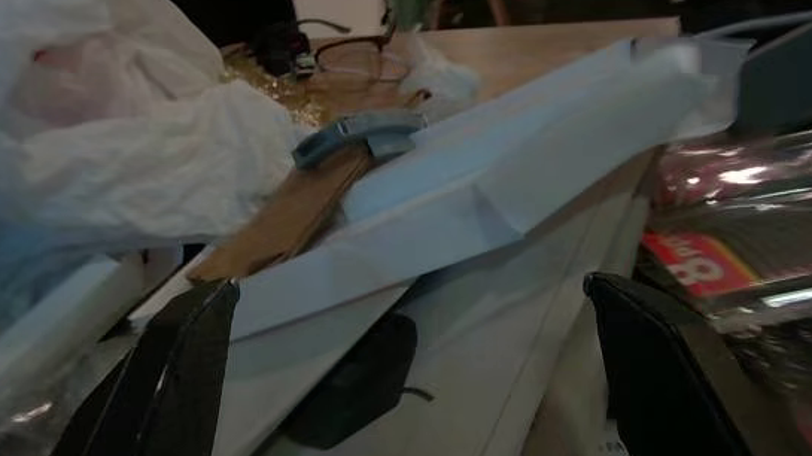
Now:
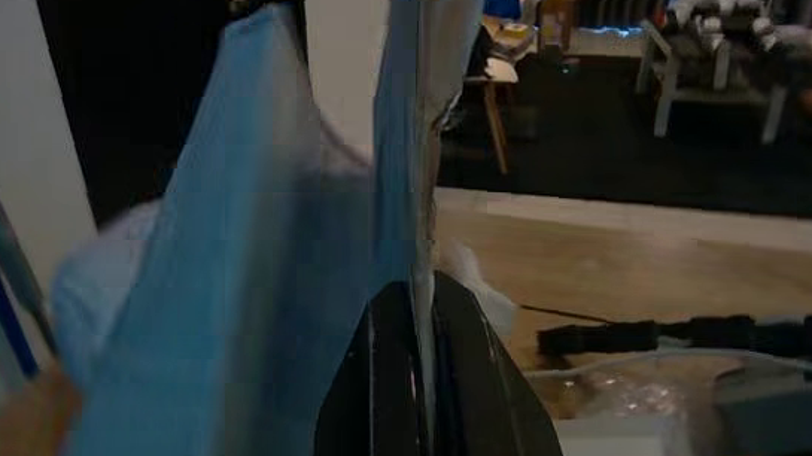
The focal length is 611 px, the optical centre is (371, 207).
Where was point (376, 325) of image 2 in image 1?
on the gripper
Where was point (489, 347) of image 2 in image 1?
on the gripper
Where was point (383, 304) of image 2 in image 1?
on the gripper
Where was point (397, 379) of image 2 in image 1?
on the gripper
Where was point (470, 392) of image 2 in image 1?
on the gripper
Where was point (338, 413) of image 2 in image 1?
on the gripper
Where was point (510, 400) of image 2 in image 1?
on the gripper
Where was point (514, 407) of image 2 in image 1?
on the gripper
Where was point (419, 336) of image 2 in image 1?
on the gripper
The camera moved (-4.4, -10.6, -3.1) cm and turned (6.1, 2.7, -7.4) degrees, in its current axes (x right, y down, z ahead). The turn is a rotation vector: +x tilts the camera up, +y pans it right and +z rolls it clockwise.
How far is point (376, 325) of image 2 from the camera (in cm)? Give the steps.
Same point in image 1: it moves with the camera, so can't triangulate
Depth by eye ≈ 8.3 cm
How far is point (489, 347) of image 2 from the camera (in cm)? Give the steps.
Same point in image 1: it moves with the camera, so can't triangulate
Depth by eye ≈ 8.1 cm
